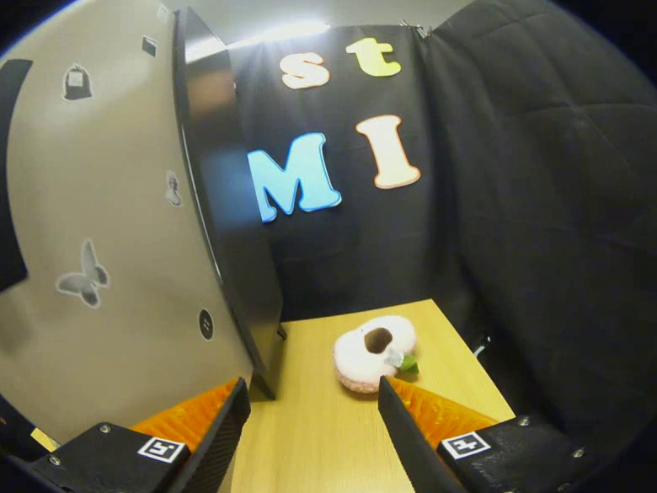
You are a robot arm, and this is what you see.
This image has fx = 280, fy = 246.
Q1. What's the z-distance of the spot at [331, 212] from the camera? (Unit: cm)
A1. 85.5

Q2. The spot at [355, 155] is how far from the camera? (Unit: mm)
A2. 856

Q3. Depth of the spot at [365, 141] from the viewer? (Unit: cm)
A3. 85.6

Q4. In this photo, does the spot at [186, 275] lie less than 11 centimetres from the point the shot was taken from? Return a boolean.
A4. false

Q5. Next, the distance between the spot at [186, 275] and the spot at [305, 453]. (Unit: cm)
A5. 37.6

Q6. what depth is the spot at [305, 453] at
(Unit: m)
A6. 0.317

